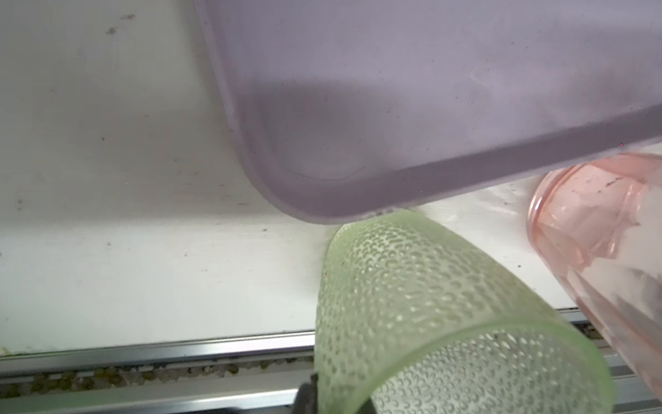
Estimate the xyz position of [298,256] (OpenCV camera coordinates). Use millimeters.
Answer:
(-14, 19, 155)

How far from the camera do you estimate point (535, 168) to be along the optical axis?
0.141 meters

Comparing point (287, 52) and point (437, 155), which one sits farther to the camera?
point (437, 155)

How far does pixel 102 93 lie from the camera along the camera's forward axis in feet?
0.384

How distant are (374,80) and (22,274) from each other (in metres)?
0.144

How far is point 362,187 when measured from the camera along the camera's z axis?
0.140 meters

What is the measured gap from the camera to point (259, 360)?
0.191m

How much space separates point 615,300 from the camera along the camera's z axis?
120 mm

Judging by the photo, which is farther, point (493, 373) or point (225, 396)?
point (225, 396)

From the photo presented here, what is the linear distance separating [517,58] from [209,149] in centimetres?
11.2

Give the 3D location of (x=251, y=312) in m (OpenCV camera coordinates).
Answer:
(-0.035, 0.042, 0.164)

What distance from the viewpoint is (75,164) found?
12.5 centimetres

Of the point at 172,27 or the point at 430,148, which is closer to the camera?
the point at 172,27

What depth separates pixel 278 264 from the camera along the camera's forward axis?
0.509ft

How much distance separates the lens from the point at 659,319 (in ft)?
0.344

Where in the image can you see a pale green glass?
(432, 335)

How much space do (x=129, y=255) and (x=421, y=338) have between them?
114mm

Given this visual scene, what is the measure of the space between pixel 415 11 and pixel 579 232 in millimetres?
93
